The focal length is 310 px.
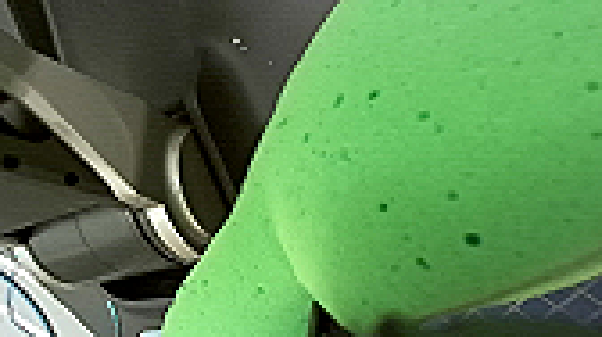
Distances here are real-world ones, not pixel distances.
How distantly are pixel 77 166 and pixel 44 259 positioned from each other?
0.127 meters

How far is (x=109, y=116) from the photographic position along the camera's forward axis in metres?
0.199

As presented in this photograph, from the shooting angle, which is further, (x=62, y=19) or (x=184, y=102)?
(x=62, y=19)

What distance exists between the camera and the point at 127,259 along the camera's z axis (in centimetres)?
23.9

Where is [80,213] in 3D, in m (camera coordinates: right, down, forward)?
(-0.159, 0.031, 0.233)

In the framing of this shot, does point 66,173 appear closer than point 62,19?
Yes

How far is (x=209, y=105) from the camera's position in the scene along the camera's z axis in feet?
0.841

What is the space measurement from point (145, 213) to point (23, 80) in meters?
0.103

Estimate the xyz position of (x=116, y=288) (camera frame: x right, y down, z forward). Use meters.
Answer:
(-0.195, 0.130, 0.345)

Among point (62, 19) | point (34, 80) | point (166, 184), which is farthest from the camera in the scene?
point (62, 19)

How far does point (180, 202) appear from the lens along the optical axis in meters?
0.221

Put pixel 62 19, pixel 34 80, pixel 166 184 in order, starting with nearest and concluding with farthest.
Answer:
pixel 34 80 < pixel 166 184 < pixel 62 19

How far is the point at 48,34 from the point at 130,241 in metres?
0.290

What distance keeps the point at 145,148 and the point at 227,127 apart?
0.071 metres

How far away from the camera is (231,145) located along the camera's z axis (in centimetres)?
26.4

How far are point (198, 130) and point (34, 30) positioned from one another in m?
0.260

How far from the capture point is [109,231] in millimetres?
228

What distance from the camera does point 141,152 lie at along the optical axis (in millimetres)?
211

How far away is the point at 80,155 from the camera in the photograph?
190mm

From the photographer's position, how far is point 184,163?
0.759 feet

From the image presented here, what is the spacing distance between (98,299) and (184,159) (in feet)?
0.952

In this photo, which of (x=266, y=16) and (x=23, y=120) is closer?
(x=23, y=120)

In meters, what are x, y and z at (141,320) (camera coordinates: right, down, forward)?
(-0.183, 0.181, 0.378)
